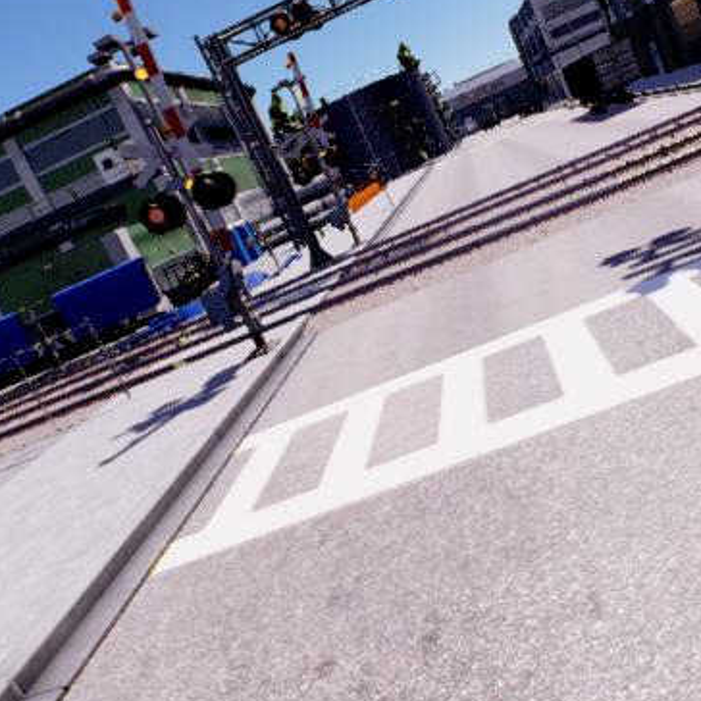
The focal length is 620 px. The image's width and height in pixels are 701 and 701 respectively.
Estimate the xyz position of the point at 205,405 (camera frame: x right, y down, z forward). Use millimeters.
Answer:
(-2464, 849, 11510)

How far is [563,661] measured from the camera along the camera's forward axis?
11.8 ft

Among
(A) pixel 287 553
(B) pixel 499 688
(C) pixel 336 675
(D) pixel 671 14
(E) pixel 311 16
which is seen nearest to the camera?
(B) pixel 499 688

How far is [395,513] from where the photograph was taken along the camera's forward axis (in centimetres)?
581

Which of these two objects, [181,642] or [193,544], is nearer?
[181,642]

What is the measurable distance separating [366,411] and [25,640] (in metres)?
4.05

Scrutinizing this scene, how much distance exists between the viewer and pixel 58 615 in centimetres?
659

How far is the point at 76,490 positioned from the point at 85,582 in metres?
3.69

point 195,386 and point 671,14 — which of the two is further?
point 671,14

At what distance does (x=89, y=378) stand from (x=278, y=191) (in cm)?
889

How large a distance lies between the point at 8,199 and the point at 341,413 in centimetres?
4176

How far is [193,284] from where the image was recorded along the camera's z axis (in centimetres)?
3461

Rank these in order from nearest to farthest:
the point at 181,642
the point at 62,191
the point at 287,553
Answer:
the point at 181,642
the point at 287,553
the point at 62,191

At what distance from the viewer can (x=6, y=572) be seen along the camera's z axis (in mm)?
8430

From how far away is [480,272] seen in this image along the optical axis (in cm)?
1231

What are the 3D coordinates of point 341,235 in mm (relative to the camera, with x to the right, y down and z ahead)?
(-329, -5923, 30855)

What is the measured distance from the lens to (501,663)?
150 inches

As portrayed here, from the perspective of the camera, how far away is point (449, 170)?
4655 cm

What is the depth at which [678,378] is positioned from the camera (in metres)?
5.42

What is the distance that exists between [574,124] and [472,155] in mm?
17357

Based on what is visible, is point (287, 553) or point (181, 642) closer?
point (181, 642)

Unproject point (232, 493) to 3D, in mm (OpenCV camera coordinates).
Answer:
(-1356, 1637, 8029)

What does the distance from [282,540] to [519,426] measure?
2519 mm
